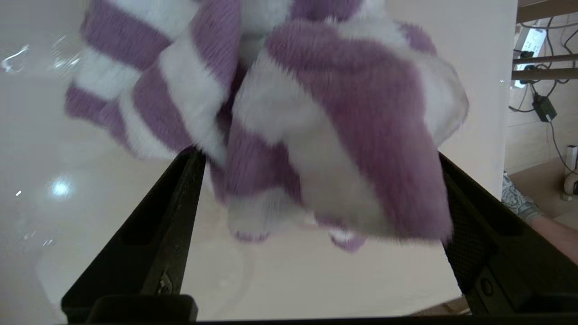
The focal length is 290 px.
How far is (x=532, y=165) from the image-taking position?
125.9 centimetres

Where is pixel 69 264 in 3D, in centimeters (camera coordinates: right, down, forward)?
(-14.0, 6.5, 18.3)

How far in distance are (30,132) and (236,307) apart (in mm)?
173

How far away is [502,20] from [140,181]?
0.270 m

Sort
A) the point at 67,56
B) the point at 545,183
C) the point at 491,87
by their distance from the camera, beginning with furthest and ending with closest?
the point at 545,183 → the point at 491,87 → the point at 67,56

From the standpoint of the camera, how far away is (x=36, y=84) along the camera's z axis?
152 mm

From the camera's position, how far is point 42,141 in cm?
16.1

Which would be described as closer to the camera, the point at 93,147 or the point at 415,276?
the point at 93,147

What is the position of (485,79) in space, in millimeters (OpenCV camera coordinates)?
(146, -62, 213)

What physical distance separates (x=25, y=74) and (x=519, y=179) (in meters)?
1.608

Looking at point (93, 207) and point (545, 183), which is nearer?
point (93, 207)

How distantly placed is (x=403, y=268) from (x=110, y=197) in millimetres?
227

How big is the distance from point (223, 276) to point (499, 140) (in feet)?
0.790

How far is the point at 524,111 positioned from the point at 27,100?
4.955 feet

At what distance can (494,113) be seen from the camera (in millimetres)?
222

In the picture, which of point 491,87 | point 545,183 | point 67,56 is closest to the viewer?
point 67,56

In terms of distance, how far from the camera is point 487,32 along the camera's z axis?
20.3cm

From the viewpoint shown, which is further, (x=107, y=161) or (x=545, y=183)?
(x=545, y=183)

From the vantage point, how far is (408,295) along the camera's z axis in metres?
0.250

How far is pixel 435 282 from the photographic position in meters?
0.252

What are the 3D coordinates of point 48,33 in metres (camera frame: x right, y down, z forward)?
(-0.123, -0.066, 0.147)

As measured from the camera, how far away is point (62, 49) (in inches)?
5.91

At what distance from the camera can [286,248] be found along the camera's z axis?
214 mm
